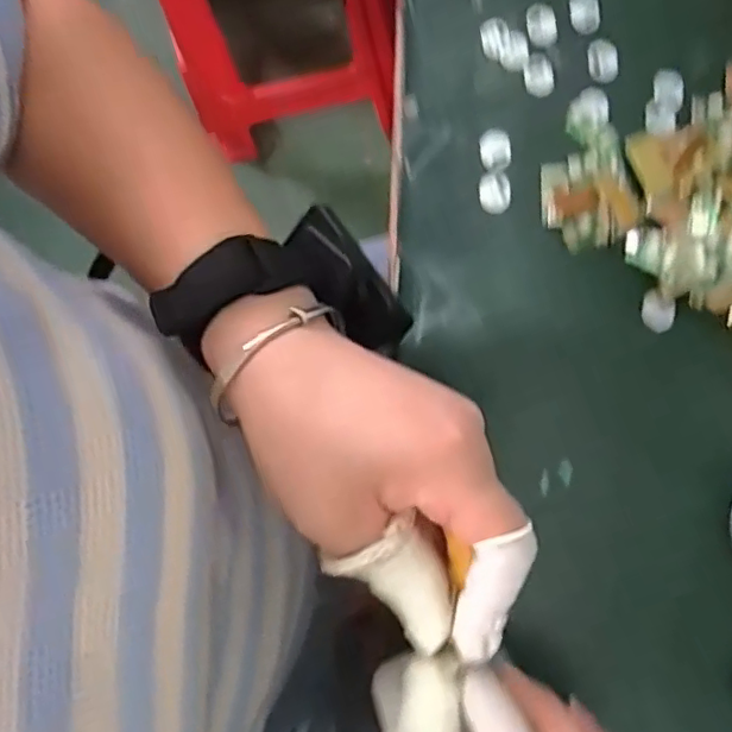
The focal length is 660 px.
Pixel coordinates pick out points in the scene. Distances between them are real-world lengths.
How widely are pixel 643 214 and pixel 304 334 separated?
0.21 m

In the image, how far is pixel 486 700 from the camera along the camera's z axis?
8.95 inches

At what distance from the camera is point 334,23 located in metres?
1.14

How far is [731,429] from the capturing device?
33.7cm

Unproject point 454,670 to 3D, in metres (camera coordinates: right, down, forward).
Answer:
(0.031, 0.106, 0.232)

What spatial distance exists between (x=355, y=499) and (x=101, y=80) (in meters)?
0.21

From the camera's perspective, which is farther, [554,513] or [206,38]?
[206,38]

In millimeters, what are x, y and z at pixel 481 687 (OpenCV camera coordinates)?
(41, 111, 231)

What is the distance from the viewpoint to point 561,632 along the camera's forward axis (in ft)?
1.14

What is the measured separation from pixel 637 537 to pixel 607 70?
265 mm

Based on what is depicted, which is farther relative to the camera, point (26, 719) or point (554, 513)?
point (554, 513)

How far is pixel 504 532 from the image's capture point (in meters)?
0.21

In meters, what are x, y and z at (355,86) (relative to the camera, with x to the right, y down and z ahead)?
(-0.014, -0.441, 1.028)

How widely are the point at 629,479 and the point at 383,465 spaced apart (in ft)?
0.67

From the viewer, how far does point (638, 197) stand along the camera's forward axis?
34.5 cm

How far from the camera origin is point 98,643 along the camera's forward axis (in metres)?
0.20

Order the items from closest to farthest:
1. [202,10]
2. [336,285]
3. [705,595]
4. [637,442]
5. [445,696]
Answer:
[445,696] < [336,285] < [705,595] < [637,442] < [202,10]

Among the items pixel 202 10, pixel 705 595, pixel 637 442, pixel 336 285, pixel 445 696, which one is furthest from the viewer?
pixel 202 10

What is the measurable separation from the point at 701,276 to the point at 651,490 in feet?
0.39

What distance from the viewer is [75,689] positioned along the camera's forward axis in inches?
7.82

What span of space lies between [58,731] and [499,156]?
0.31 metres

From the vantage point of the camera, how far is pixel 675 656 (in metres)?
0.33

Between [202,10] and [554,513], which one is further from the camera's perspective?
[202,10]
